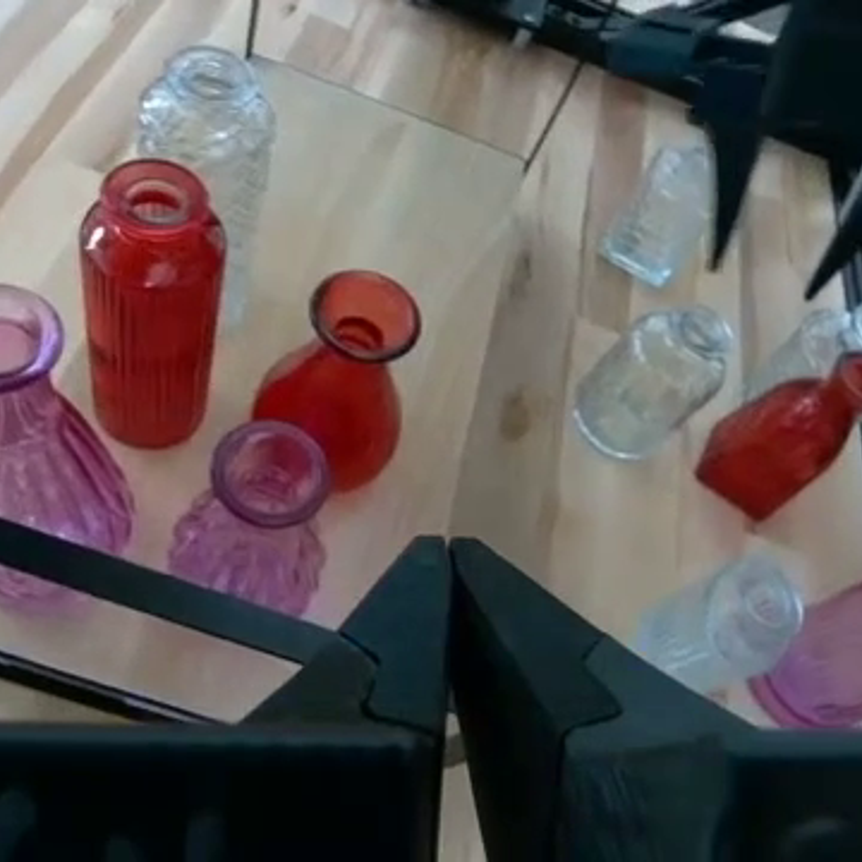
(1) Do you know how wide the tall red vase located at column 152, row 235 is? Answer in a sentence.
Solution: I'd estimate 48 millimetres.
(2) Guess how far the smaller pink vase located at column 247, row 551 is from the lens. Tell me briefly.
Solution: Looks like 257 millimetres.
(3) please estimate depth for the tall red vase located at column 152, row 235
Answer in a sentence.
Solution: It's about 254 millimetres away.
